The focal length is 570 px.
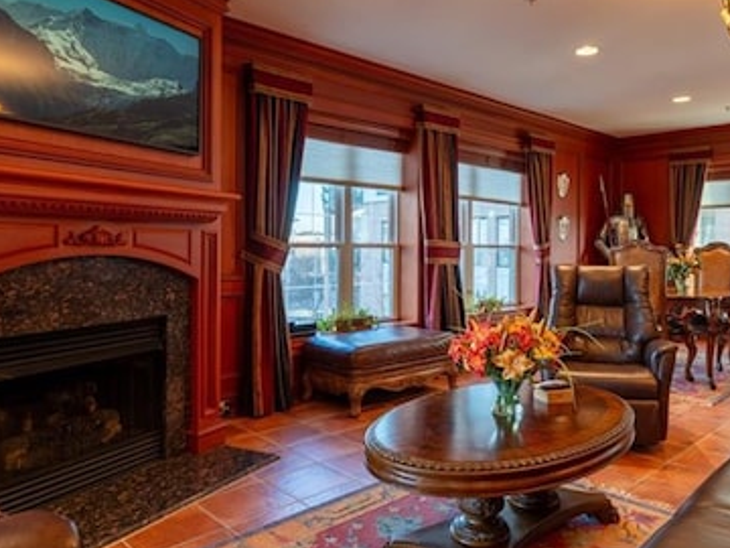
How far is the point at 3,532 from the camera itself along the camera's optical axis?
4.62 feet

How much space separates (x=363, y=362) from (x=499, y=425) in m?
2.03

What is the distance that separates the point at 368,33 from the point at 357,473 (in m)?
2.92

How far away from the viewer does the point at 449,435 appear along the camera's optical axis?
213 centimetres

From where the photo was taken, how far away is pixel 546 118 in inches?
252

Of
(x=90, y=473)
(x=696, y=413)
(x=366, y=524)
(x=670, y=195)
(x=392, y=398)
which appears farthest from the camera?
(x=670, y=195)

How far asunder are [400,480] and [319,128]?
3.35 m

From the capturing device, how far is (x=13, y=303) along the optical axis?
106 inches

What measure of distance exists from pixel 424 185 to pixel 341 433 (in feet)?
7.87

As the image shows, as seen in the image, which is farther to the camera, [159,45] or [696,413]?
[696,413]

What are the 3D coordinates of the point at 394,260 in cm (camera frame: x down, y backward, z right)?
(-13, -544, 31)

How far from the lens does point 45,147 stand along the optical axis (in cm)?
273

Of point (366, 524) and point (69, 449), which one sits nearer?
point (366, 524)

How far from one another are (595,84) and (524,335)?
12.3 ft

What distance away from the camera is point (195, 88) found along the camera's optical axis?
3.38 m

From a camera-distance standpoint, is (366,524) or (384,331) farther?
(384,331)

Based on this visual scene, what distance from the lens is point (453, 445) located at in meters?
2.02

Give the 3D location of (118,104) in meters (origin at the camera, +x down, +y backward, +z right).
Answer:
(-0.85, -3.00, -1.20)

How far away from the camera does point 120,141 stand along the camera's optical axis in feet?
9.93

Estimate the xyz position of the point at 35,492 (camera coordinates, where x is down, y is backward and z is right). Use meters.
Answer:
(0.98, -2.90, -1.47)

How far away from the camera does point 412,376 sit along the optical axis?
4428mm

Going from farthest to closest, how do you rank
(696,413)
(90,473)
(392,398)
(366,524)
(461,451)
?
1. (392,398)
2. (696,413)
3. (90,473)
4. (366,524)
5. (461,451)

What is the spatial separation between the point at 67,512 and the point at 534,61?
4.21 m
